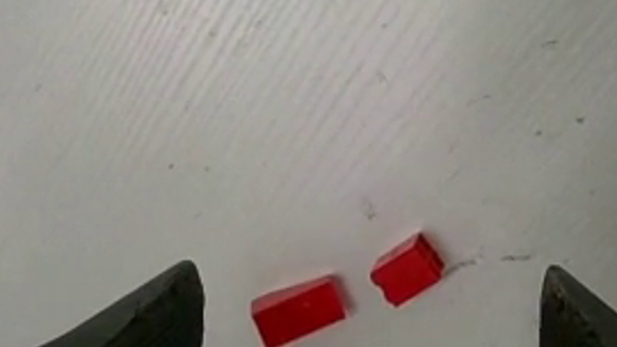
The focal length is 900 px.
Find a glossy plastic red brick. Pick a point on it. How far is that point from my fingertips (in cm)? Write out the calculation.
Where the fingertips would meet: at (367, 286), depth ≈ 14.9 cm
Glossy plastic red brick: at (300, 311), depth ≈ 33.1 cm
Ahead = object depth - fingertip depth = 33.1 - 14.9 = 18.2 cm
Right of the fingertips ≈ -3.2 cm
Down from the fingertips ≈ 2.9 cm
Distance = √(ahead² + right² + down²) = √(18.2² + (-3.2)² + 2.9²) = 18.7 cm
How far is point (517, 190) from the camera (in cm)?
31.7
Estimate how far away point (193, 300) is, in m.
0.143
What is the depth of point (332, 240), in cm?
33.6
